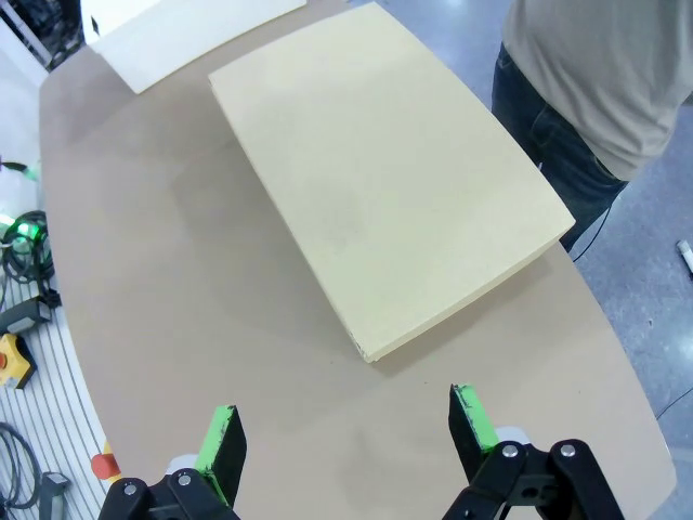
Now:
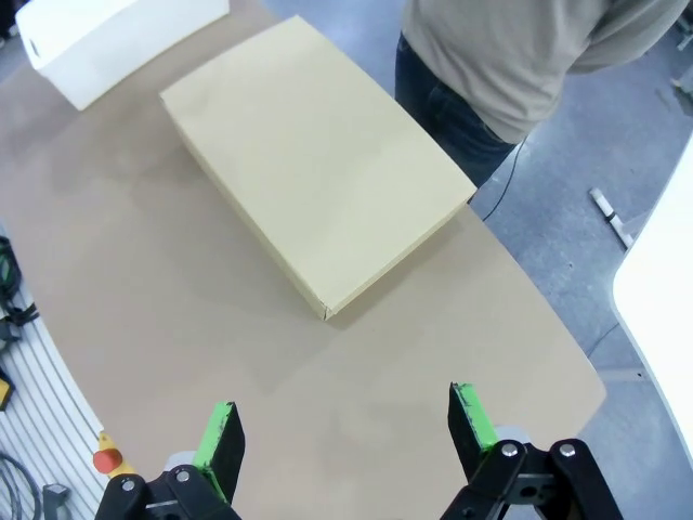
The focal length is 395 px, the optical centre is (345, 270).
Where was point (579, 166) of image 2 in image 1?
[669, 215]
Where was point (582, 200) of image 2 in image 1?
[668, 253]
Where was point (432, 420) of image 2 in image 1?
hidden
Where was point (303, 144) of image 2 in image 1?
[365, 145]
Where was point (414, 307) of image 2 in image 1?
[479, 360]
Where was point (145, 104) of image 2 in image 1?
[204, 93]
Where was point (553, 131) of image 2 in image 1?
[645, 175]
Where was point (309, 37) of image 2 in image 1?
[385, 26]
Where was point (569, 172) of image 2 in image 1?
[658, 221]
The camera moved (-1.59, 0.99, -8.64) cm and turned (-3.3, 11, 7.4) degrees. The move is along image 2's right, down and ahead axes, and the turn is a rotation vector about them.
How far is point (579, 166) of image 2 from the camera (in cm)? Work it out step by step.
Same point in image 1: (669, 215)
Lens distortion: too large to triangulate
Depth ≈ 164.9 cm
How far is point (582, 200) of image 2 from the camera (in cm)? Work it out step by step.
Same point in image 1: (668, 253)
Lens distortion: too large to triangulate
Depth ≈ 160.4 cm
